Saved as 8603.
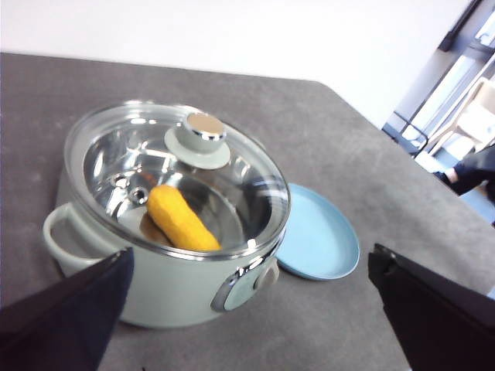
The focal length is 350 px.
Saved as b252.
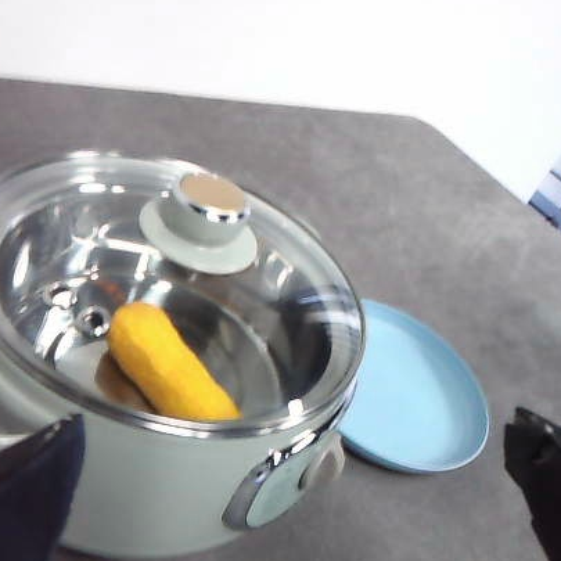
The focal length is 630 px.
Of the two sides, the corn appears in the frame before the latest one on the left.
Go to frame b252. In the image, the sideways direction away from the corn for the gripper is right.
